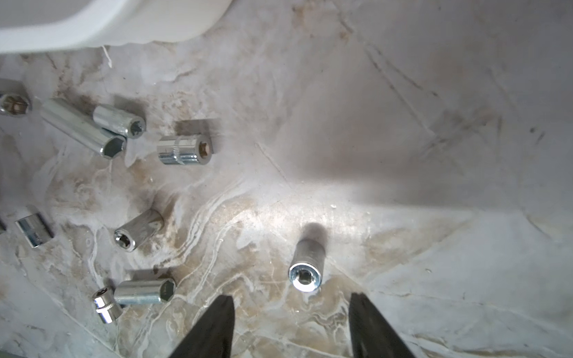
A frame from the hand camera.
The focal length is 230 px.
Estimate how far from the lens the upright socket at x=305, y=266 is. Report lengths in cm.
Estimated at 13 centimetres.
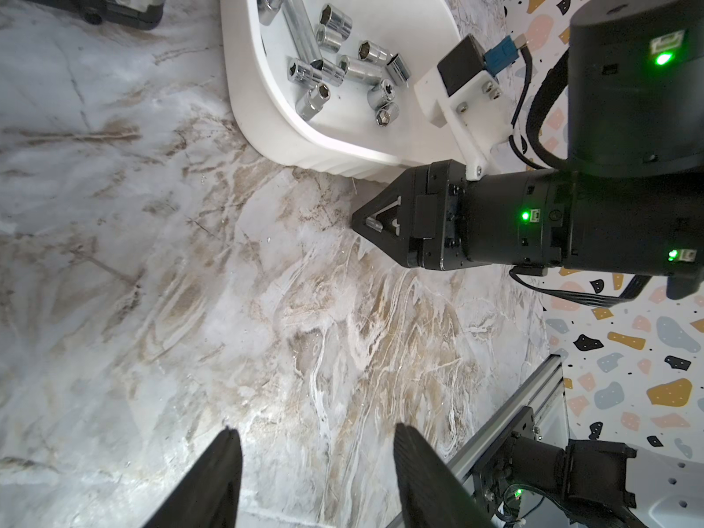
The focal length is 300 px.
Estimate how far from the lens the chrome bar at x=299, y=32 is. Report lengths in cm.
Estimated at 24 centimetres.
